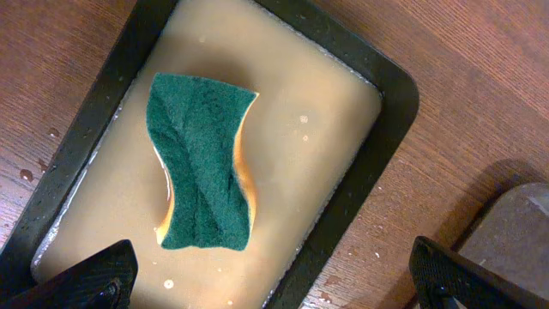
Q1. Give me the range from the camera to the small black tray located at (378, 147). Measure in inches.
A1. 8.4 inches.

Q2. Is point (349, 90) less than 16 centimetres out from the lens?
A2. No.

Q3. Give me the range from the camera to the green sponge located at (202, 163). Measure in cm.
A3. 18.5 centimetres.

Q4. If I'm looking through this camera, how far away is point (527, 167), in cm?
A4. 26.5 centimetres.

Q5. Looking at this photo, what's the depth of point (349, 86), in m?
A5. 0.221 metres.

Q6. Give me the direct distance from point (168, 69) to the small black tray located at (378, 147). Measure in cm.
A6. 16.6 centimetres.

